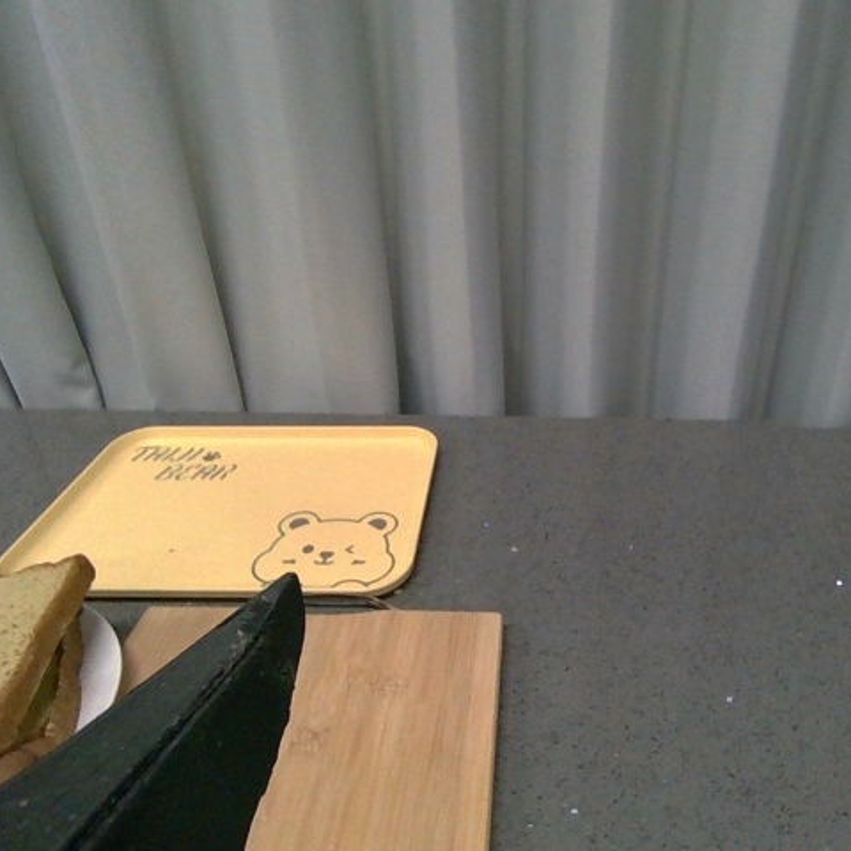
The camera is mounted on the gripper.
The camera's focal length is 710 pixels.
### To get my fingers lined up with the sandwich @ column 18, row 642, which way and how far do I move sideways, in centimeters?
The lateral offset of the sandwich @ column 18, row 642 from the gripper fingertips is 26.7 cm left.

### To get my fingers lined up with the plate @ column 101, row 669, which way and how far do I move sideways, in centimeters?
The lateral offset of the plate @ column 101, row 669 from the gripper fingertips is 25.1 cm left.

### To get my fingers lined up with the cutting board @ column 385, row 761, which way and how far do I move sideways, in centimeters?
The lateral offset of the cutting board @ column 385, row 761 from the gripper fingertips is 8.0 cm left.

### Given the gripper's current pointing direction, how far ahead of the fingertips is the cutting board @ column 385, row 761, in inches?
The fingertips would come level with the cutting board @ column 385, row 761 after a forward move of 6.2 in.

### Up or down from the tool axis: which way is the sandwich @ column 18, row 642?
To aim directly at the sandwich @ column 18, row 642, the end effector must shift, in its own frame, down.

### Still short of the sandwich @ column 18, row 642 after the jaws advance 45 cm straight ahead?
no

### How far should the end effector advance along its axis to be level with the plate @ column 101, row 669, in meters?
In the pointing direction, the distance still to close between the jaws and the plate @ column 101, row 669 is 0.205 m.

